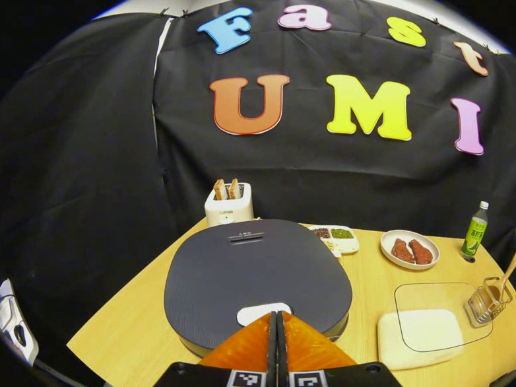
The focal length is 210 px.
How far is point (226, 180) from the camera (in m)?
0.771
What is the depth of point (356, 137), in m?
0.653
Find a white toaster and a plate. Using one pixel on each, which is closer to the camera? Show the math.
White toaster: at (225, 211), depth ≈ 49.8 cm
Plate: at (396, 234), depth ≈ 60.9 cm
Depths: 49.8 < 60.9
Answer: white toaster
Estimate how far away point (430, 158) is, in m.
0.624
